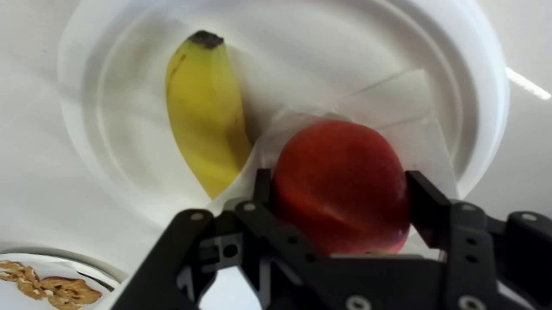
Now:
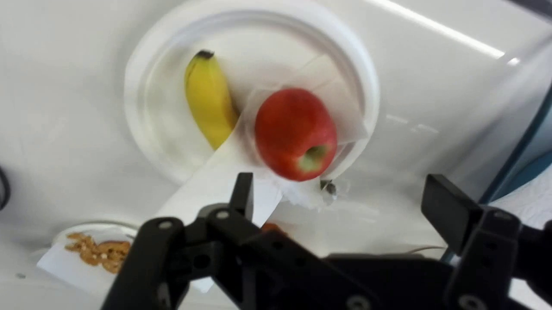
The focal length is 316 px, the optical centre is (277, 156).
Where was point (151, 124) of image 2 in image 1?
[107, 142]
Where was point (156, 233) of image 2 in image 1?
on the gripper
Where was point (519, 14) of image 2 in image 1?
out of view
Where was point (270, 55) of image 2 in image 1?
[322, 55]
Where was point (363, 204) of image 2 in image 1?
hidden
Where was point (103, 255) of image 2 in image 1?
[48, 292]
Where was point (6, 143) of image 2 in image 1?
out of view
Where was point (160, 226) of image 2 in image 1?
on the gripper
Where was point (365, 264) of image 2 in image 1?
on the gripper
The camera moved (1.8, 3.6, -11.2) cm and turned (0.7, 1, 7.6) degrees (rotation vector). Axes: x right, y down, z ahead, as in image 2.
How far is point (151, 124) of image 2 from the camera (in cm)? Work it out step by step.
Match in image 1: (107, 142)
Lens distortion: small
Corrected for the turn = (107, 142) rotated by (-0.7, -1, -7.6) degrees = (100, 169)
Shift in x = 100 - 151 = -51 px
Pixels from centre = 100 - 277 = -177 px
Depth = (focal length × move right - pixels from centre × move ahead) / shift = (316 × 1.8 - (-177) × (-11.2)) / (-51) = (568.8 - 1982.4) / (-51) = -1413.6 / (-51) = 27.7 cm
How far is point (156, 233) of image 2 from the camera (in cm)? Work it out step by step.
Match in image 1: it moves with the camera, so can't triangulate
Estimated depth ≈ 10.3 cm
